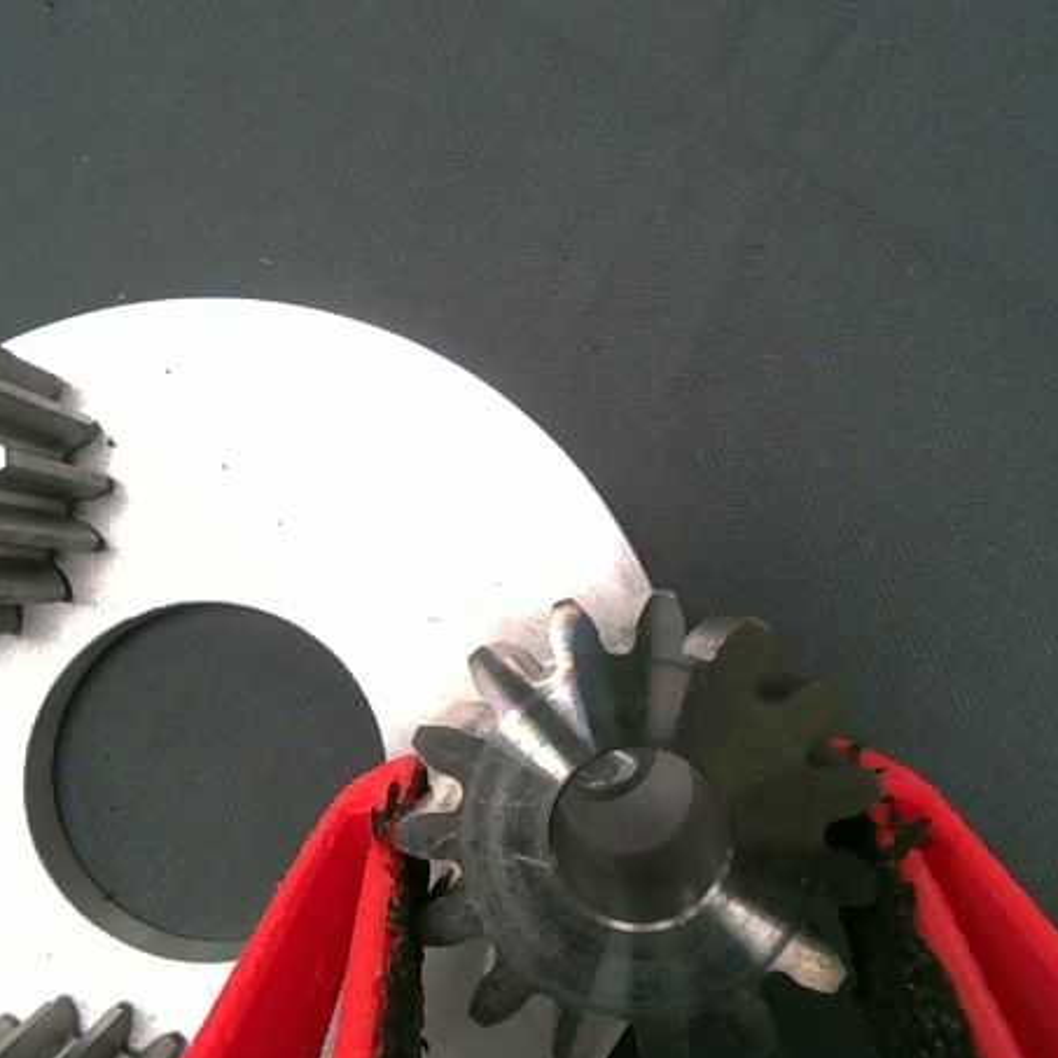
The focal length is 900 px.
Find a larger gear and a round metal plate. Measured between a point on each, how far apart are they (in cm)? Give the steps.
Larger gear: pixel (671, 869), depth ≈ 7.9 cm
Round metal plate: pixel (318, 477), depth ≈ 12.7 cm
Gap across the image ≈ 5.8 cm
Depth gap = 12.7 − 7.9 = 4.8 cm
Straight-line distance = √(gap across the image² + depth gap²) = √(5.8² + 4.8²) = 7.5 cm
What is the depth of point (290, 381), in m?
0.128
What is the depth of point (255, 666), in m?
0.132
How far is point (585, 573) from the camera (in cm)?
12.9
